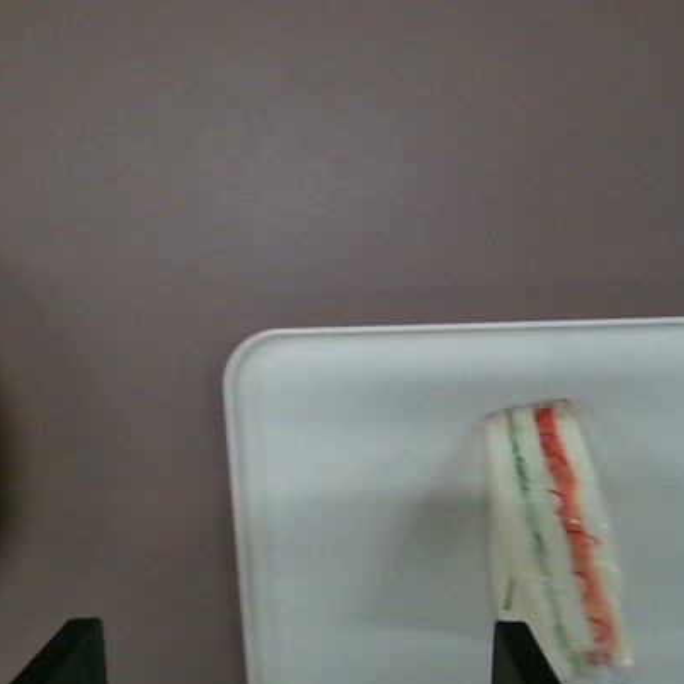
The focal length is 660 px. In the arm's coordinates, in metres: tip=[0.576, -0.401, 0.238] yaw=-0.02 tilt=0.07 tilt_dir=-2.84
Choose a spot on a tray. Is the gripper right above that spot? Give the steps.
Tray: at (366, 443)
Spot straight below the gripper: (357, 432)
Offset right in the image ≈ 0.006 m
Offset up in the image ≈ -0.006 m
Image right, in the arm's axes = (cos(yaw), sin(yaw)) = (cos(-0.02), sin(-0.02)) = (1.000, -0.020)
Image up, in the arm's axes = (-sin(yaw), cos(yaw)) = (0.020, 1.000)
Move = offset right × image right + offset up × image up = 0.006 × (1.000, -0.020) + (-0.006) × (0.020, 1.000) = (0.006, -0.006) m
Goal = tip + move = (0.576, -0.401) + (0.006, -0.006) = (0.582, -0.407) m
Distance to move = √(0.006² + (-0.006)²) = 0.008 m
Lined up (within 0.02 m)? 0.008 < 0.02, so yes
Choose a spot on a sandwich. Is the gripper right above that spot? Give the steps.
Sandwich: at (562, 536)
Spot straight below the gripper: (357, 432)
Offset right in the image ≈ 0.107 m
Offset up in the image ≈ -0.041 m
Image right, in the arm's axes = (cos(yaw), sin(yaw)) = (cos(-0.02), sin(-0.02)) = (1.000, -0.020)
Image up, in the arm's axes = (-sin(yaw), cos(yaw)) = (0.020, 1.000)
Move = offset right × image right + offset up × image up = 0.107 × (1.000, -0.020) + (-0.041) × (0.020, 1.000) = (0.106, -0.043) m
Goal = tip + move = (0.576, -0.401) + (0.106, -0.043) = (0.682, -0.444) m
Distance to move = √(0.106² + (-0.043)²) = 0.114 m
Lined up (within 0.02 m)? 0.114 ≥ 0.02, so no
